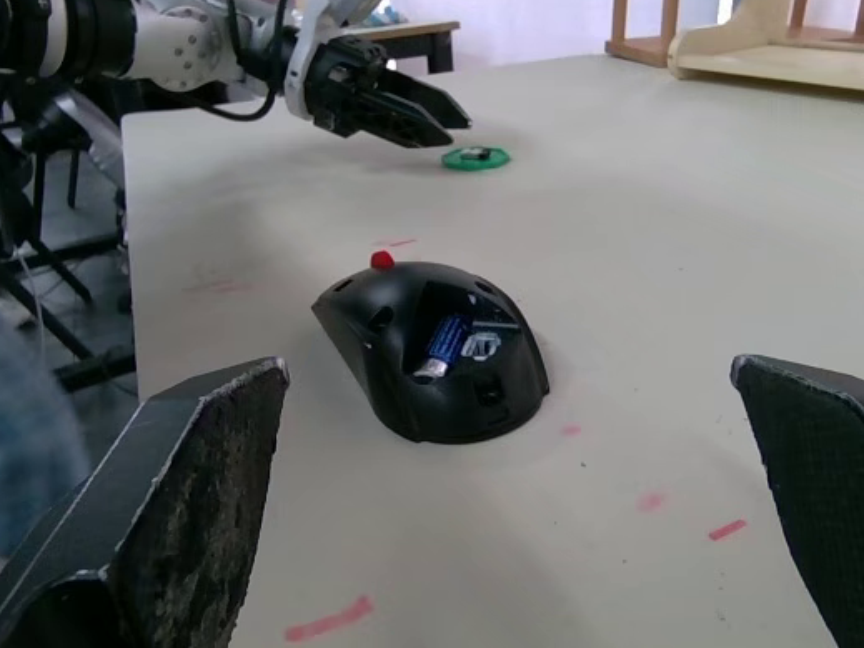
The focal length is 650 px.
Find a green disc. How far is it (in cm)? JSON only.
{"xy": [468, 159], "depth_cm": 45.8}
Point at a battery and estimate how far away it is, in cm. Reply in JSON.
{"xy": [453, 328], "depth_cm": 22.3}
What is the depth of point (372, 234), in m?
0.36
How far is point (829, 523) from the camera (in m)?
0.08
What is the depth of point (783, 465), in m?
0.09
